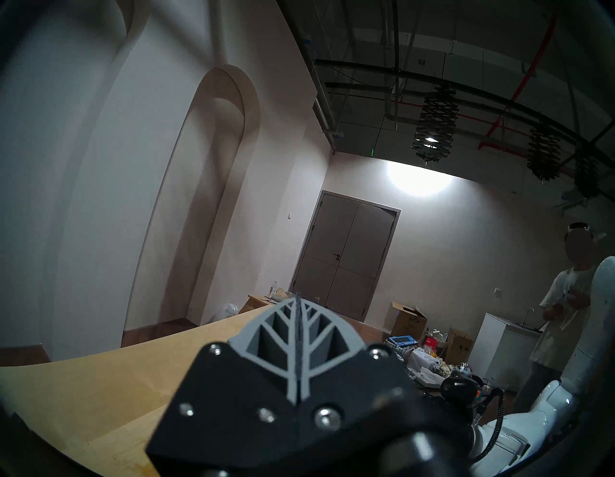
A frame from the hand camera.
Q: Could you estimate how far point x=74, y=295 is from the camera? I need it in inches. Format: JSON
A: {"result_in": 40.9}
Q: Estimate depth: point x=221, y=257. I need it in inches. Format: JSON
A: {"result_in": 85.7}
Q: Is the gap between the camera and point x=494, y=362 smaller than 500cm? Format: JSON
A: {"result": true}
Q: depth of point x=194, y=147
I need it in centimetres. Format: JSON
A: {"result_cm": 178.6}
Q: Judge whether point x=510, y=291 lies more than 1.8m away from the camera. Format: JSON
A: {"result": true}
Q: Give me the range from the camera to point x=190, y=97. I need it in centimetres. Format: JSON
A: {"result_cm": 139.5}
